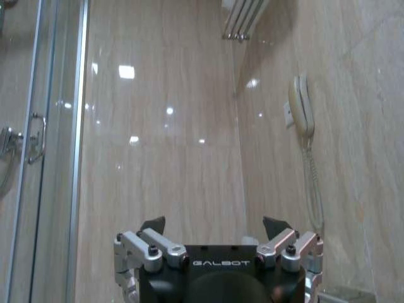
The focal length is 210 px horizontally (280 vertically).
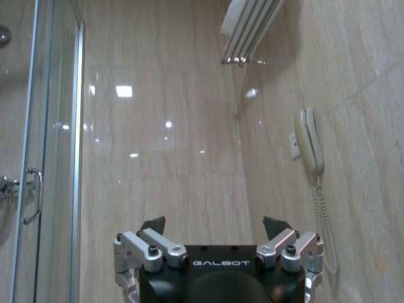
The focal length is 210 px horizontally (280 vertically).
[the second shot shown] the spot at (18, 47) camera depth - 129.5cm
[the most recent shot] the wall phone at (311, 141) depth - 86.8cm
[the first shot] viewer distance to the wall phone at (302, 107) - 91.0cm
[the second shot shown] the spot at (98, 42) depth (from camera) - 144.9cm
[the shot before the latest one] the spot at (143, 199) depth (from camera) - 132.6cm
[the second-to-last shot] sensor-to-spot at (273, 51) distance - 118.7cm
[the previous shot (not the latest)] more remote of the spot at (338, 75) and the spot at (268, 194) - The spot at (268, 194)
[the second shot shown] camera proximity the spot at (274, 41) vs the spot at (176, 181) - The spot at (274, 41)
